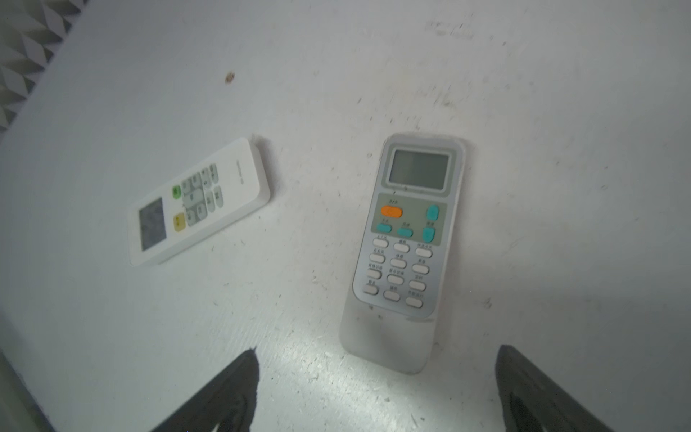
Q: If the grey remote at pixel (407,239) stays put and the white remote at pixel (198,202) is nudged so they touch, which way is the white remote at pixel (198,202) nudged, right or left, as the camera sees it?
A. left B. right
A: B.
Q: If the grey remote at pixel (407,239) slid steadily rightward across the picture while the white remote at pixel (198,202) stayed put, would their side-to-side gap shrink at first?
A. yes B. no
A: B.
